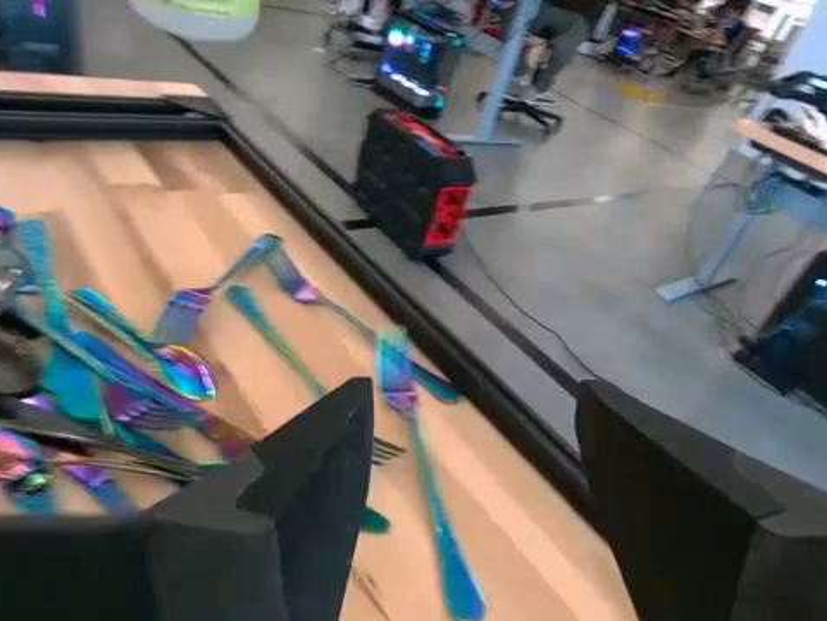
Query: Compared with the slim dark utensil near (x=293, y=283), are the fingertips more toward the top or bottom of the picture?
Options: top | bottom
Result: bottom
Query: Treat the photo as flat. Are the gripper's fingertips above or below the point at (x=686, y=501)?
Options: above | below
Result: above
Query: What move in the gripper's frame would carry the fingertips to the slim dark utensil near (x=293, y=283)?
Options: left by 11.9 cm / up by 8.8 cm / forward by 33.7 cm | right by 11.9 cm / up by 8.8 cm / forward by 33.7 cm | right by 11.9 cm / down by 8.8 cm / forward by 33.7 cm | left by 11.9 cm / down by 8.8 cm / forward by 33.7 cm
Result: left by 11.9 cm / down by 8.8 cm / forward by 33.7 cm
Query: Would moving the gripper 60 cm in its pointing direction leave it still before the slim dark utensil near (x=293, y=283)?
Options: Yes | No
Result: No
